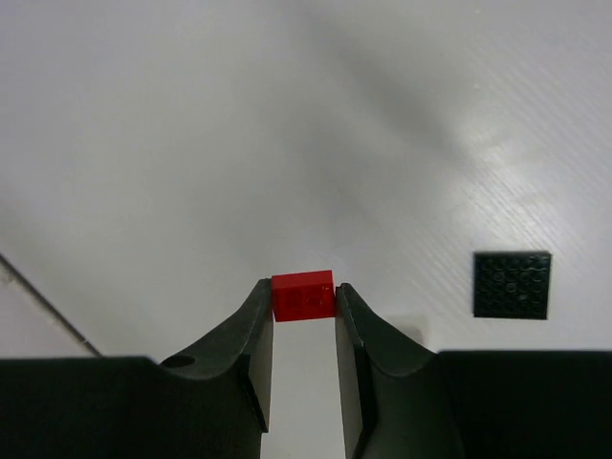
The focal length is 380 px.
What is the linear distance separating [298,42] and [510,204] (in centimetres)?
17.9

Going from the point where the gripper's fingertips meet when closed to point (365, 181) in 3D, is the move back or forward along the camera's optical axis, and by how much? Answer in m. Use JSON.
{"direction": "forward", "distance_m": 0.119}

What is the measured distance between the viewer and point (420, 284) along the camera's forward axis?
0.911ft

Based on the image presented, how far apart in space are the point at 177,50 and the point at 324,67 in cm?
11.4

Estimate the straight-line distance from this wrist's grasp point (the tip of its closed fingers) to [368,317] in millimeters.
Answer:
50

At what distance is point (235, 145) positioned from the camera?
0.29 metres

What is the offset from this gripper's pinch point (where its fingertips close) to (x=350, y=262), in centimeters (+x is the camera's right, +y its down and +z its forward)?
(3.1, 0.0, 13.9)

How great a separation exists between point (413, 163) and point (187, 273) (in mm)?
210

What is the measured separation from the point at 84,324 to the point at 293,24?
34.6 centimetres

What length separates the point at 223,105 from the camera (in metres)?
0.28

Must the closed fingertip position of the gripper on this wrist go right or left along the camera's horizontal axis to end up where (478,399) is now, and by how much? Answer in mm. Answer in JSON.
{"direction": "right", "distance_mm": 17}

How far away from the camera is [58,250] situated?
363 millimetres

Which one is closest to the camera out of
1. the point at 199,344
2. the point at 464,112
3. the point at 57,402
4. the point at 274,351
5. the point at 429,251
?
the point at 57,402

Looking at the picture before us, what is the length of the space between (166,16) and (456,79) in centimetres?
21.1

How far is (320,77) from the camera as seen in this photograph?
0.844ft

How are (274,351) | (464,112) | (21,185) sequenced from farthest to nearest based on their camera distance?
(21,185) > (274,351) > (464,112)

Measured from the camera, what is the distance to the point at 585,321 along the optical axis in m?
0.25

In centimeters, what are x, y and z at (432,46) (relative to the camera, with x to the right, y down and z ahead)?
(7.5, -11.8, 23.5)

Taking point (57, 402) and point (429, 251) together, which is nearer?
point (57, 402)

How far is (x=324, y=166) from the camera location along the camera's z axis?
0.27 metres

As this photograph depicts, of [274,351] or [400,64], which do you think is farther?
[274,351]

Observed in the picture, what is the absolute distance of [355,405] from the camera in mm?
83

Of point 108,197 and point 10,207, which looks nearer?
point 108,197

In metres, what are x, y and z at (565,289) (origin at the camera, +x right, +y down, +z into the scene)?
(0.171, 0.037, 0.252)

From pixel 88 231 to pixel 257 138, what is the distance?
0.634ft

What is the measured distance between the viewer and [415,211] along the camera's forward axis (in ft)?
0.87

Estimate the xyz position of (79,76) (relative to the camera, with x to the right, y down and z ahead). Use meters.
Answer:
(-0.192, -0.130, 0.306)
